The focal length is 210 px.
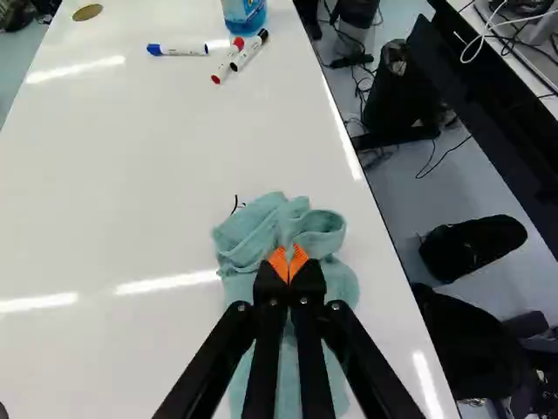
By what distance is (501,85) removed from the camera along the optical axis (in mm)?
427

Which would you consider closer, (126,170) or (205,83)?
(126,170)

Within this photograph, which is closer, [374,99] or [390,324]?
[390,324]

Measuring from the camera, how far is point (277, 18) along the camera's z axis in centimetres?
45.5

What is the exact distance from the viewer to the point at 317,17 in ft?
5.845

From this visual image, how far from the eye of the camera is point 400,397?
8.0 centimetres

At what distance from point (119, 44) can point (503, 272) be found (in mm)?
1683

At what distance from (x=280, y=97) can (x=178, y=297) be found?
34.5 centimetres

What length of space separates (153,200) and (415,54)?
0.861m

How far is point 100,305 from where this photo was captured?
232 mm

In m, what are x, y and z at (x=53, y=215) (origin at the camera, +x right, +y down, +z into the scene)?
(-0.318, -0.004, 0.273)

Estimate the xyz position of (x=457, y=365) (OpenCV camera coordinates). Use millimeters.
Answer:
(528, 459, 630)

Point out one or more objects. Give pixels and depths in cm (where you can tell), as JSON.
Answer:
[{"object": "towel", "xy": [249, 233]}, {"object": "small dark squiggle", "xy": [235, 204]}, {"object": "blue-capped marker", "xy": [178, 51], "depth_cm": 39.8}]

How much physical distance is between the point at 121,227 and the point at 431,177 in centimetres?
143.6

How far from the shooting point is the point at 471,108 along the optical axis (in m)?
0.524

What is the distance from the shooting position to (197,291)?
24.0 cm

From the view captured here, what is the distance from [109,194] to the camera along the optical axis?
28.6 cm

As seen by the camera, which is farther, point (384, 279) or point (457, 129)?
point (457, 129)
